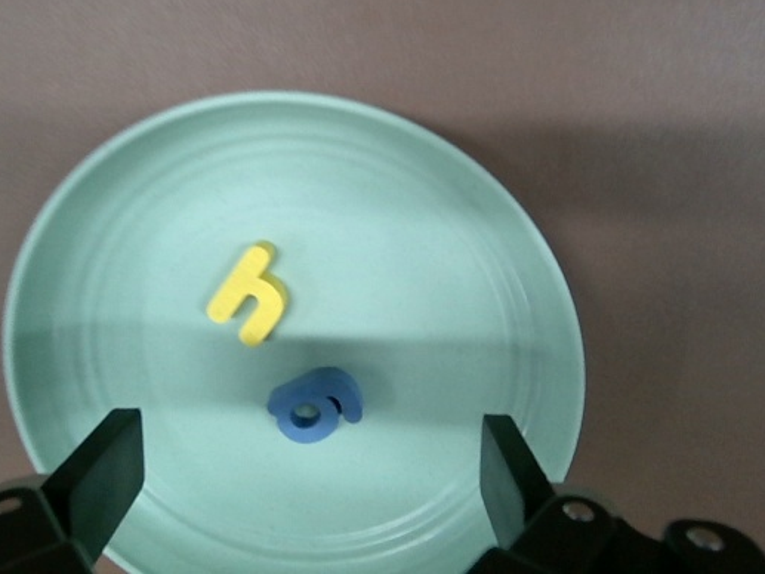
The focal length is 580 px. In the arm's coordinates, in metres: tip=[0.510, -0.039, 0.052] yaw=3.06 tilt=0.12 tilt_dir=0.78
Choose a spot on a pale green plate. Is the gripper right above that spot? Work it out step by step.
Pale green plate: pixel (404, 204)
Going straight down, the gripper lands at: (331, 369)
Gap right in the picture ≈ 0.027 m
Gap up in the picture ≈ 0.061 m
Picture right, in the arm's axes = (cos(yaw), sin(yaw)) = (cos(3.06), sin(3.06)) = (-0.997, 0.082)
Picture up, in the arm's axes = (-sin(yaw), cos(yaw)) = (-0.082, -0.997)
Move = gap right × picture right + gap up × picture up = 0.027 × (-0.997, 0.082) + 0.061 × (-0.082, -0.997) = (-0.032, -0.059) m
Target = tip + move = (0.510, -0.039) + (-0.032, -0.059) = (0.478, -0.098) m
Distance to move = √((-0.032)² + (-0.059)²) = 0.067 m
Lined up (within 0.02 m)? 0.067 ≥ 0.02, so no
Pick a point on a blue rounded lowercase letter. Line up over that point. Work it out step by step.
Blue rounded lowercase letter: pixel (312, 404)
Going straight down, the gripper lands at: (331, 369)
Gap right in the picture ≈ -0.008 m
Gap up in the picture ≈ -0.016 m
Picture right, in the arm's axes = (cos(yaw), sin(yaw)) = (cos(3.06), sin(3.06)) = (-0.997, 0.082)
Picture up, in the arm's axes = (-sin(yaw), cos(yaw)) = (-0.082, -0.997)
Move = gap right × picture right + gap up × picture up = -0.008 × (-0.997, 0.082) + (-0.016) × (-0.082, -0.997) = (0.009, 0.015) m
Target = tip + move = (0.510, -0.039) + (0.009, 0.015) = (0.519, -0.024) m
Distance to move = √(0.009² + 0.015²) = 0.017 m
Lined up to begin with (within 0.02 m)? 0.017 < 0.02, so yes
